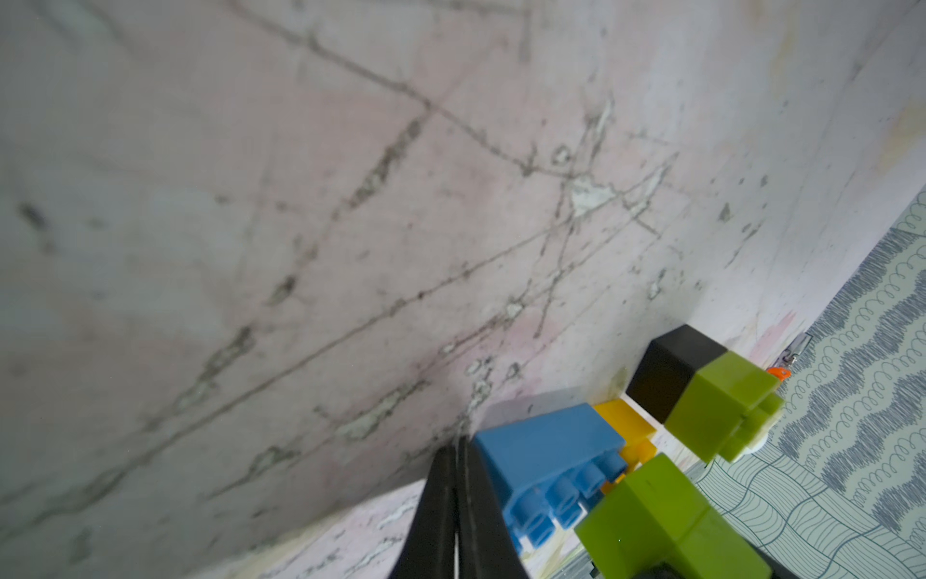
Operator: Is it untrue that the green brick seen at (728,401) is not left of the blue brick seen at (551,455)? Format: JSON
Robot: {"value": "no"}
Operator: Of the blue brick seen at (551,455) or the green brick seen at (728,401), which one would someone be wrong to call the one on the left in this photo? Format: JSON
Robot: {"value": "the green brick"}
